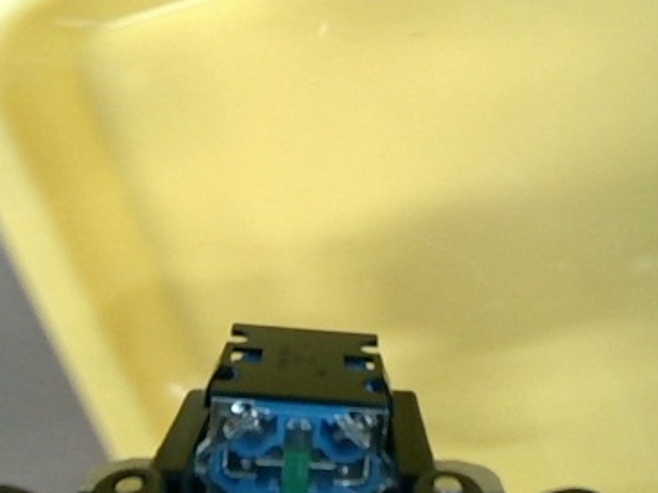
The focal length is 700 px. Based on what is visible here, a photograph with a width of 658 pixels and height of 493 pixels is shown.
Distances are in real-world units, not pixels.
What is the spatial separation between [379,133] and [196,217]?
0.06 metres

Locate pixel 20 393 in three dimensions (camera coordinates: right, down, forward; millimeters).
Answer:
(-106, 50, 246)

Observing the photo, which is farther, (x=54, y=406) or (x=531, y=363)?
(x=54, y=406)

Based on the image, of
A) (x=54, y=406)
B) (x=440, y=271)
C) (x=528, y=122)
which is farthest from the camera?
(x=54, y=406)

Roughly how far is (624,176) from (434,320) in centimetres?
7.1

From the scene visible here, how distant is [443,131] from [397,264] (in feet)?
0.14

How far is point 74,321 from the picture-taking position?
19.6 centimetres

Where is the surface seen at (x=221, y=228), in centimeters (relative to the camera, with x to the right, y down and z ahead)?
(-3.2, -0.6, 21.1)

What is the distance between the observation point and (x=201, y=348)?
23.0 centimetres

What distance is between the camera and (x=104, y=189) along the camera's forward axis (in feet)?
0.66

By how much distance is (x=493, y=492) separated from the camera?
12.7 centimetres

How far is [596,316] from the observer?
0.21 m

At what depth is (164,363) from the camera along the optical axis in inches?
8.72

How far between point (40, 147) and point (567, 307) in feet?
0.52

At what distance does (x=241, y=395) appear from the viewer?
0.14m

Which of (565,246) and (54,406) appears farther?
(54,406)

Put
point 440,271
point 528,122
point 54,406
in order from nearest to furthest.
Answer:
point 528,122 → point 440,271 → point 54,406

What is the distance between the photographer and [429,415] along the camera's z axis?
0.23 meters

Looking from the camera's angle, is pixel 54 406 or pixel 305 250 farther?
pixel 54 406

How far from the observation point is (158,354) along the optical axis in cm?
21.9

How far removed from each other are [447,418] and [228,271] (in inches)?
3.43

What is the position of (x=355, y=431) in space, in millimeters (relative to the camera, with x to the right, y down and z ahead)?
(5, 34, 134)

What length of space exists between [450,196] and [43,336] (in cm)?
14.1
